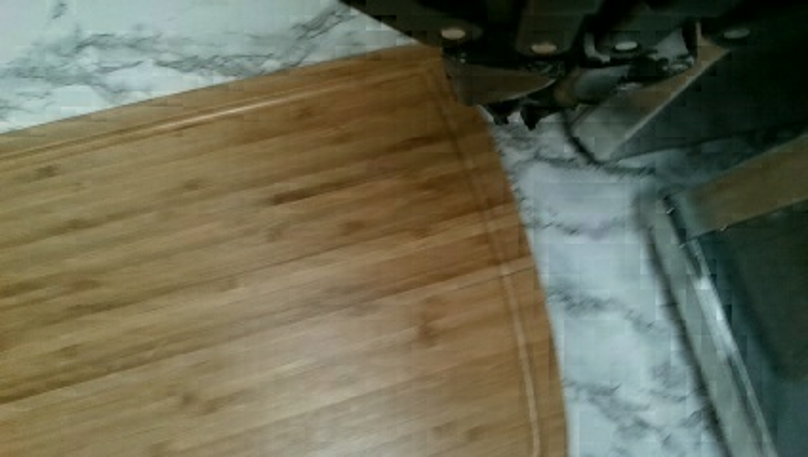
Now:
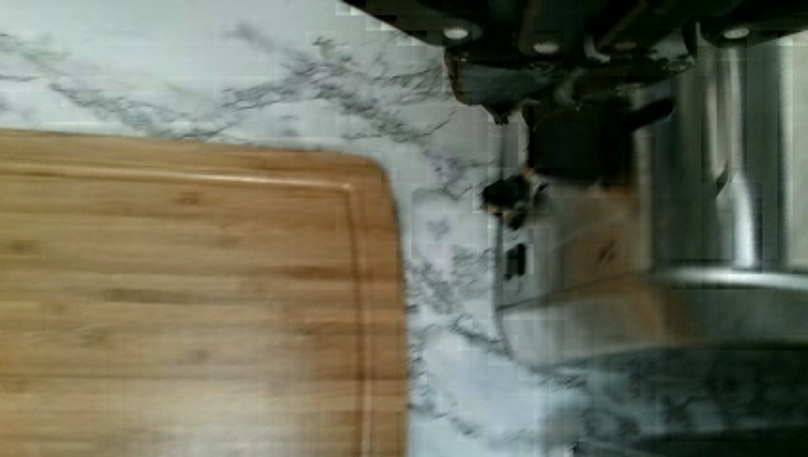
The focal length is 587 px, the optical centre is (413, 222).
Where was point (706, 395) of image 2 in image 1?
[751, 152]
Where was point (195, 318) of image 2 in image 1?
[341, 200]
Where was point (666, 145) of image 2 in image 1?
out of view
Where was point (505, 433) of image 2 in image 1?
[602, 224]
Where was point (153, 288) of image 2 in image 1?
[302, 187]
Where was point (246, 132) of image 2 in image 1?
[323, 54]
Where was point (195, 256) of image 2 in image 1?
[324, 154]
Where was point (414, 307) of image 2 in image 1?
[501, 151]
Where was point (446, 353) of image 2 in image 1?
[537, 178]
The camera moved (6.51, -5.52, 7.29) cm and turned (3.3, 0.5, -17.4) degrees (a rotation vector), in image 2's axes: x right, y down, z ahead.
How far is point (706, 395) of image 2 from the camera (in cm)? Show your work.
Match in image 1: (751, 152)
Lens distortion: small
Without the rotation = (751, 152) rotated by (-3.3, -0.5, 17.4) degrees = (745, 289)
Shift in y = 289 - 395 = -106 px
Pixels from centre = 289 - 222 = 67 px
Depth = (focal length * move down - pixels from centre * move ahead) / shift = (587 * (-5.52) - 67 * 7.29) / (-106) = (-3240.24 - 488.43) / (-106) = -3728.67 / (-106) = 35.2 cm
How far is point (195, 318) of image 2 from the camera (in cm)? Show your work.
Match in image 1: (341, 200)
Lens distortion: small
Without the rotation = (341, 200) rotated by (-3.3, -0.5, 17.4) degrees = (341, 212)
Shift in x = 341 - 195 = 146 px
Pixels from centre = 341 - 413 = -72 px
Depth = (focal length * move right - pixels from centre * move ahead) / shift = (587 * 6.51 - (-72) * 7.29) / 146 = (3821.37 - (-524.88)) / 146 = 4346.25 / 146 = 29.8 cm
